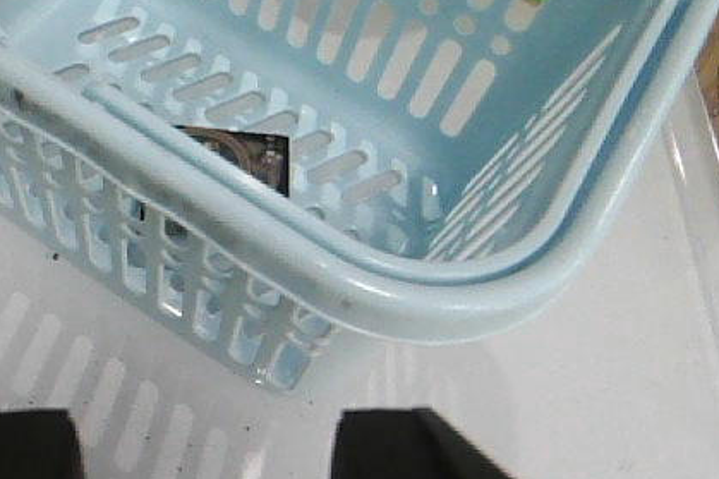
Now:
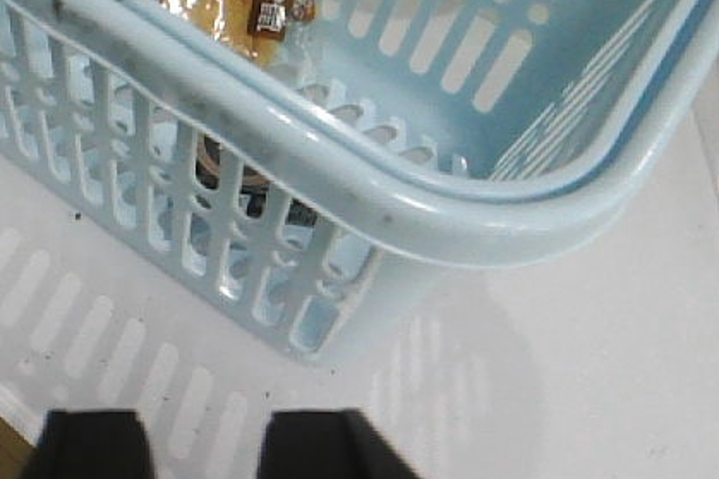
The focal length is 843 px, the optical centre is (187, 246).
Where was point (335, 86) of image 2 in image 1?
[305, 112]
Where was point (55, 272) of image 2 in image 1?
[34, 314]
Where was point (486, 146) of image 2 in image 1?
[455, 169]
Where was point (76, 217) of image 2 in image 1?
[53, 257]
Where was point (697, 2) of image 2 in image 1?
[647, 60]
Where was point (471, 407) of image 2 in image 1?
hidden
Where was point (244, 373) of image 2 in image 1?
[223, 408]
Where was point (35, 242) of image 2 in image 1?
[13, 285]
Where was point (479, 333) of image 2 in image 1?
[452, 357]
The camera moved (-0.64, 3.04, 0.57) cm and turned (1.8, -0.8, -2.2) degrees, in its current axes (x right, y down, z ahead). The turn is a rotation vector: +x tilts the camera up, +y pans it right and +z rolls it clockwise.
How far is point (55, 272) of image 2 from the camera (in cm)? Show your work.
Same point in image 1: (34, 314)
Lens distortion: small
Without the rotation = (34, 314) rotated by (-1.8, 0.8, 2.2) degrees = (43, 335)
Disparity in y = 335 − 272 = 63 px
Pixels from centre = 335 − 246 = 89 px
Depth = (focal length × move down − pixels from centre × move ahead) ÷ disparity = (843 × 3.04 − 89 × 0.57) ÷ 63 = (2562.72 − 50.73) ÷ 63 = 2511.99 ÷ 63 = 39.9 cm
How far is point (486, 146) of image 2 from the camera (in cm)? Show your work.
Same point in image 1: (455, 169)
Lens distortion: small
Without the rotation = (455, 169) rotated by (-1.8, 0.8, 2.2) degrees = (470, 206)
Disparity in y = 206 − 146 = 60 px
Pixels from centre = 206 − 246 = -40 px
Depth = (focal length × move down − pixels from centre × move ahead) ÷ disparity = (843 × 3.04 − (-40) × 0.57) ÷ 60 = (2562.72 − (-22.8)) ÷ 60 = 2585.52 ÷ 60 = 43.1 cm
